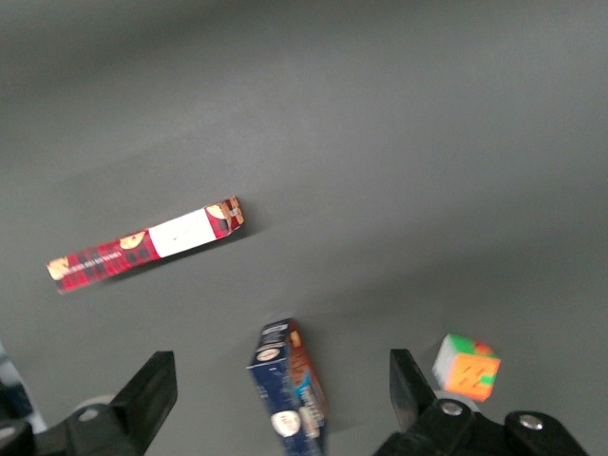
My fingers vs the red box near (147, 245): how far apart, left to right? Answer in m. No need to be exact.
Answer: Around 0.18 meters to the left.
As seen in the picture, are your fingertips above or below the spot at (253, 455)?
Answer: In the picture, the fingertips are above the spot at (253, 455).
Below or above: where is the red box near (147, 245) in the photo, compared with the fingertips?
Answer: The red box near (147, 245) appears above the fingertips in the photo.
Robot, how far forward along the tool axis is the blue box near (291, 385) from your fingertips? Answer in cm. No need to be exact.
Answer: The blue box near (291, 385) is 25 centimeters ahead.
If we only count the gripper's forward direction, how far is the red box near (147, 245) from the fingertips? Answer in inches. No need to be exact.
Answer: About 11 inches, forward only.
